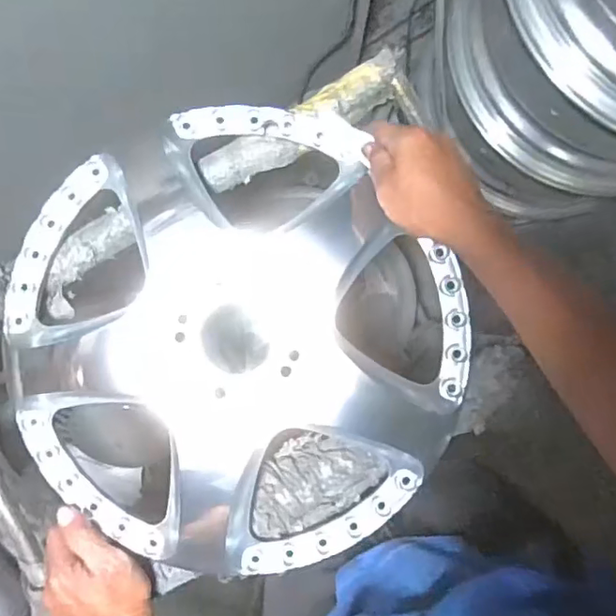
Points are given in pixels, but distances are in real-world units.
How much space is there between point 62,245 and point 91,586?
310 mm

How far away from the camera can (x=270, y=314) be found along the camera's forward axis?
53.2 cm

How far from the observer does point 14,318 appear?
52.0 cm

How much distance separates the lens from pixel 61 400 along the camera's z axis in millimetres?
539

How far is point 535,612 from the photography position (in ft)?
1.165

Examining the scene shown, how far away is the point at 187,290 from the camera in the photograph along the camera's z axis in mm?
537

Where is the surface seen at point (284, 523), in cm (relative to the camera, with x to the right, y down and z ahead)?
(-2.3, 20.8, 53.8)

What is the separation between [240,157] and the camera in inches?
21.66

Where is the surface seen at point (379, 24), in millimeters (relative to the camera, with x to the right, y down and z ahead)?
(152, -606, 1179)

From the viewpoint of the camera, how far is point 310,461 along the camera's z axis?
1.824 feet

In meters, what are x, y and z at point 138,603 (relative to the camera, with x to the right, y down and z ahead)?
(-0.149, 0.259, 0.490)

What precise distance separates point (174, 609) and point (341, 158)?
101.3 centimetres

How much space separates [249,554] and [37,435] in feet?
0.746

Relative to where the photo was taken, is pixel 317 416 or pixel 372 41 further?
pixel 372 41

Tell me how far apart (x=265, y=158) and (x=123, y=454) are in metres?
0.598

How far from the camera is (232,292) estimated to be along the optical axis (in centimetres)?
53.7

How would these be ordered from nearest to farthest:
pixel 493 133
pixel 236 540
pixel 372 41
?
pixel 236 540, pixel 493 133, pixel 372 41

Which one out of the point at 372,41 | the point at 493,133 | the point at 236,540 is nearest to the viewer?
the point at 236,540

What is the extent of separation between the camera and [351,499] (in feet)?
1.802

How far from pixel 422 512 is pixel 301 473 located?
13.9 centimetres

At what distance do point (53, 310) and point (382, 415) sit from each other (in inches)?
13.52

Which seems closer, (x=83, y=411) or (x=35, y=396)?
(x=35, y=396)

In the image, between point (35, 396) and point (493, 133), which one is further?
point (493, 133)
